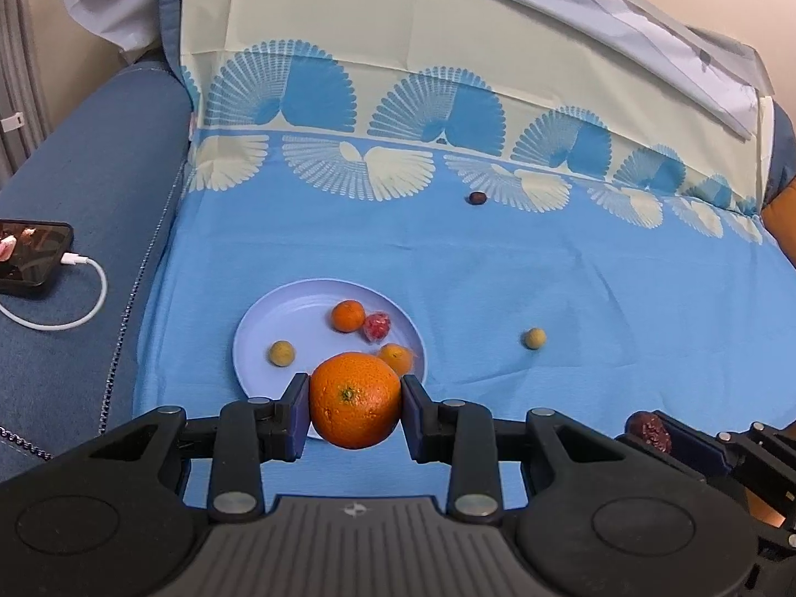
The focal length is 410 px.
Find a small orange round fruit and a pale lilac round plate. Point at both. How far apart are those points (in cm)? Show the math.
Small orange round fruit: at (353, 389), depth ≈ 13.2 cm
Pale lilac round plate: at (294, 312), depth ≈ 45.7 cm
Gap across the image ≈ 7.0 cm
Depth gap = 45.7 − 13.2 = 32.5 cm
Straight-line distance = √(gap across the image² + depth gap²) = √(7.0² + 32.5²) = 33.2 cm
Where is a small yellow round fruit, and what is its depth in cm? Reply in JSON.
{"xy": [282, 352], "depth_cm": 40.3}
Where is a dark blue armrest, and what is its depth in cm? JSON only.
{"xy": [16, 394], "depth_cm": 20.3}
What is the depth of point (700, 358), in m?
0.480
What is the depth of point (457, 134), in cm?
73.5
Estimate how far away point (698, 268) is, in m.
0.648
